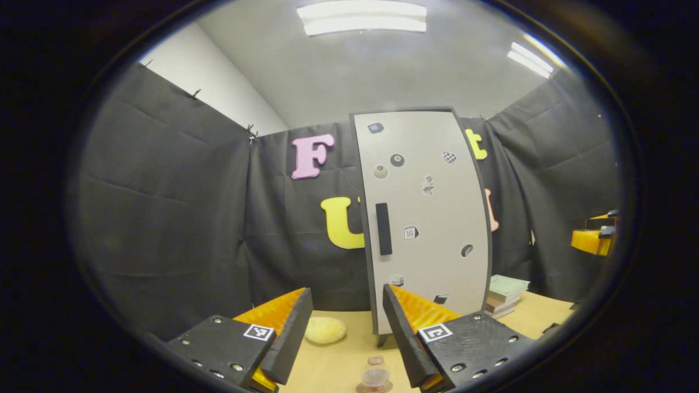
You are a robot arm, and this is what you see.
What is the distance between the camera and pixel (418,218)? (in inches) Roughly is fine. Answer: Looks like 20 in.
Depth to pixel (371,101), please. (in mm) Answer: Estimated at 2266 mm.
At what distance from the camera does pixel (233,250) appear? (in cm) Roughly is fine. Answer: 87 cm from the camera.
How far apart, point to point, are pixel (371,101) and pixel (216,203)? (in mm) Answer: 2390 mm or so.
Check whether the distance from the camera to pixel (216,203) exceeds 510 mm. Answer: Yes.
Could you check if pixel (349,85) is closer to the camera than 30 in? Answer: No.
